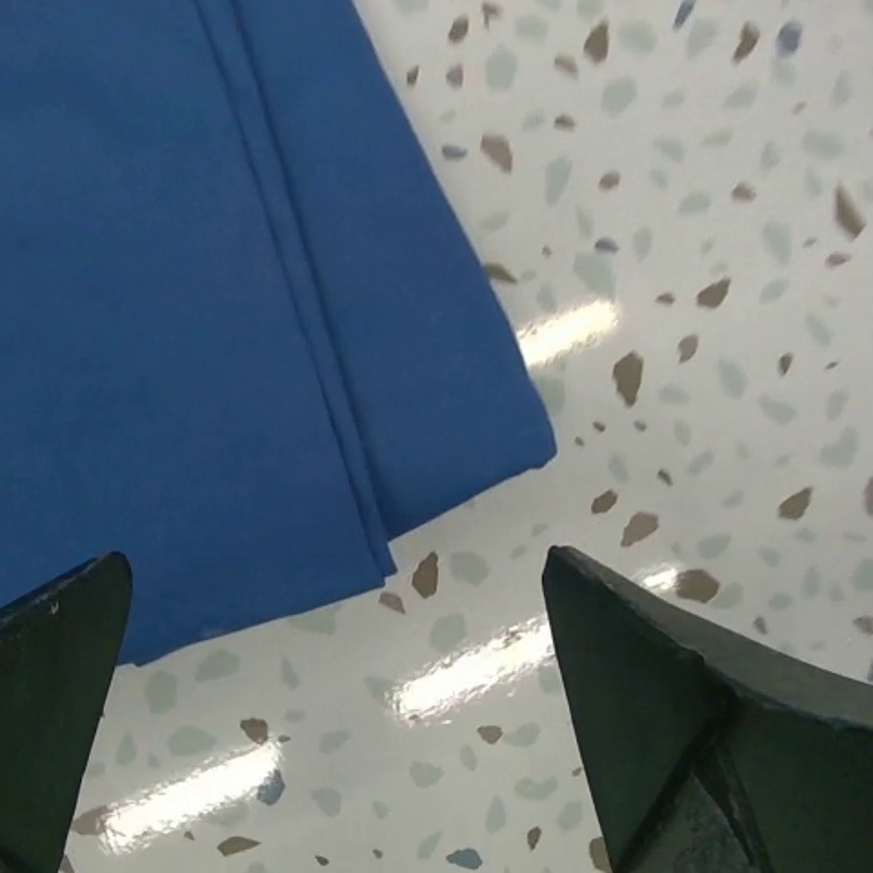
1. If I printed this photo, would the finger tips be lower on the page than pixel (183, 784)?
No.
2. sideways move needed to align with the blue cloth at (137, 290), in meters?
0.085 meters to the left.
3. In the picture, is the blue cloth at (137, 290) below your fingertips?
No.
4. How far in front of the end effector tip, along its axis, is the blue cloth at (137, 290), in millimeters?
148 millimeters.
